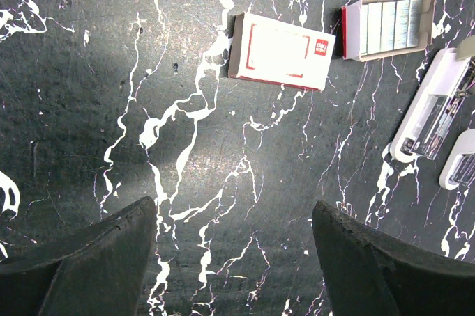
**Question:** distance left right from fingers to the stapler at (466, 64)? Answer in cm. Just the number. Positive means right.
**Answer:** 18.9

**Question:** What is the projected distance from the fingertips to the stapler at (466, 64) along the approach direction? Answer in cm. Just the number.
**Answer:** 14.0

